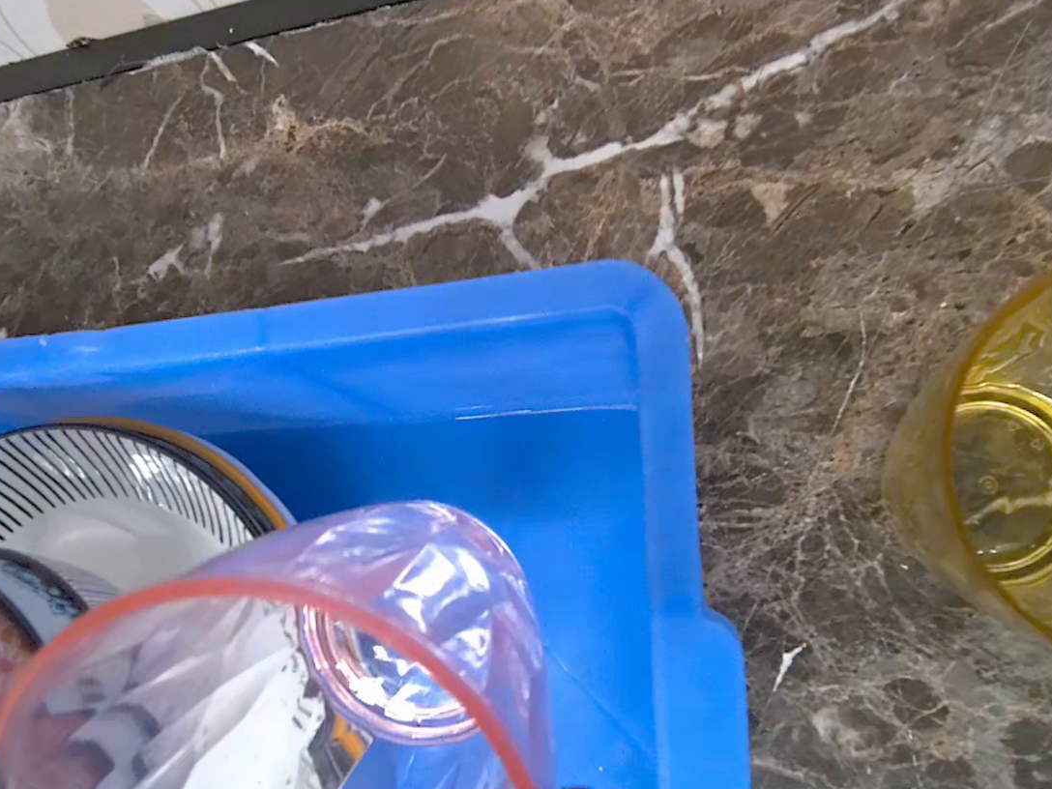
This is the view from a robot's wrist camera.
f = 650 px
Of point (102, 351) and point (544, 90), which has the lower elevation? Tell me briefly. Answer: The one that's lower is point (544, 90).
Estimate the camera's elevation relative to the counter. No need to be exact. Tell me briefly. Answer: The lens's height over the counter is 24 cm.
